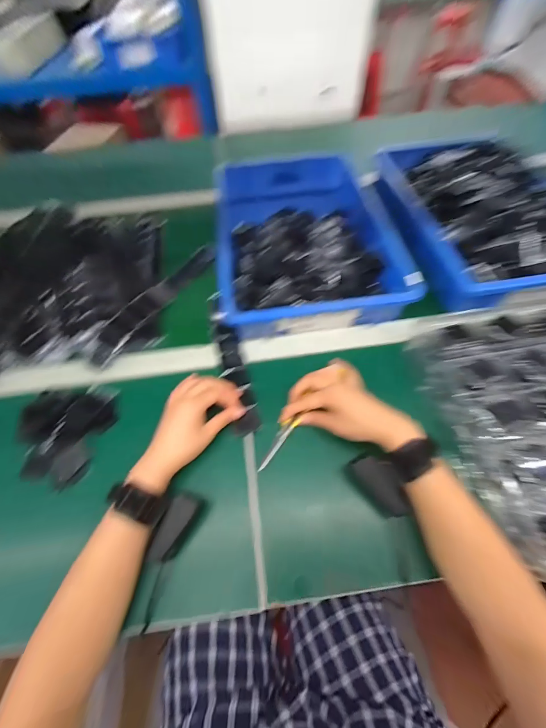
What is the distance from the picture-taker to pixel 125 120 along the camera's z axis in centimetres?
178.3

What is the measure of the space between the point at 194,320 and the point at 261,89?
3.365 ft

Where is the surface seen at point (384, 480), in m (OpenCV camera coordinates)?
(0.125, 0.131, 0.327)

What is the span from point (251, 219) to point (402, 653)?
2.724 ft

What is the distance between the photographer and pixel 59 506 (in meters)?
0.563

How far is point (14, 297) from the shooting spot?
18.68 inches

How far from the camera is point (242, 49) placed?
0.962 m

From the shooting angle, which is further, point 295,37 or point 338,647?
point 295,37

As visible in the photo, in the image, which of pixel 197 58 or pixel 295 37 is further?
pixel 197 58

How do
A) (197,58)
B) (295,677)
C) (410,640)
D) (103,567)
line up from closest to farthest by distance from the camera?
(103,567) < (295,677) < (410,640) < (197,58)

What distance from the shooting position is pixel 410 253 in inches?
18.31

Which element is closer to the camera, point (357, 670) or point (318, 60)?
point (357, 670)

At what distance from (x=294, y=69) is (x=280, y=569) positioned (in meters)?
1.436

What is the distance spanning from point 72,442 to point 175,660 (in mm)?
343

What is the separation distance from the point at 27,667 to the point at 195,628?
232 mm

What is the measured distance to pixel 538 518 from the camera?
0.294m

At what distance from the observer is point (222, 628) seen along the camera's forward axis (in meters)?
0.427

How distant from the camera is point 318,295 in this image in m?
0.452

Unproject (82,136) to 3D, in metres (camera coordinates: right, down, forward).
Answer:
(-0.918, -1.096, 1.397)

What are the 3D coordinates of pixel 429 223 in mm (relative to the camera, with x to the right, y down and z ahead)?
(264, -237, 489)

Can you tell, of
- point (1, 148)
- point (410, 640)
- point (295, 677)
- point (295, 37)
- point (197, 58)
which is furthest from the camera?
point (1, 148)

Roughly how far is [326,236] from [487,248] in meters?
0.252

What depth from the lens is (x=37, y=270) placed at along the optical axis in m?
0.508
